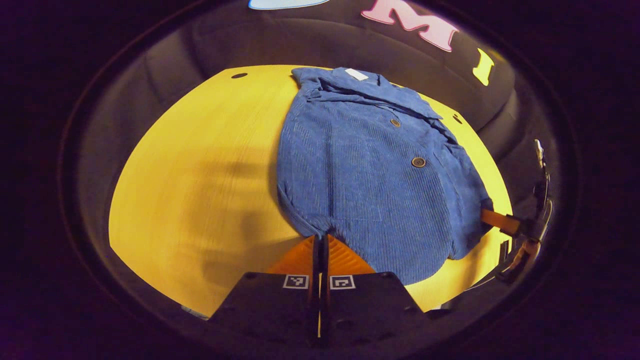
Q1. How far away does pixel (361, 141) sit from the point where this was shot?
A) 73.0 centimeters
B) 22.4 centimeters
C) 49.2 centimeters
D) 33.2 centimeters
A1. B

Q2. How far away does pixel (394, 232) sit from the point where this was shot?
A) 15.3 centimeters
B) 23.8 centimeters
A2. A

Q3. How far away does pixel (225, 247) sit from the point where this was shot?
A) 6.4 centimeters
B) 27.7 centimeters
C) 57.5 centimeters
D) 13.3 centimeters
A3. D

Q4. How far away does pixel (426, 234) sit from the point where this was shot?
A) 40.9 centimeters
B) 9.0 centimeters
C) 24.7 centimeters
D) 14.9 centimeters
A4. D

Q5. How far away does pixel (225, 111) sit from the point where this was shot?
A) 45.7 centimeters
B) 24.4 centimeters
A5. B

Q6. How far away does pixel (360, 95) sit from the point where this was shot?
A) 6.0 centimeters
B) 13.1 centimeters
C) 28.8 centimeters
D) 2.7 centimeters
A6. C

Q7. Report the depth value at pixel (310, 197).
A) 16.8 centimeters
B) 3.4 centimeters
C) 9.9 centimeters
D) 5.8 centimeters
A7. A

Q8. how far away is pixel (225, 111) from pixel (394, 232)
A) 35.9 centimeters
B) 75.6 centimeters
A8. A

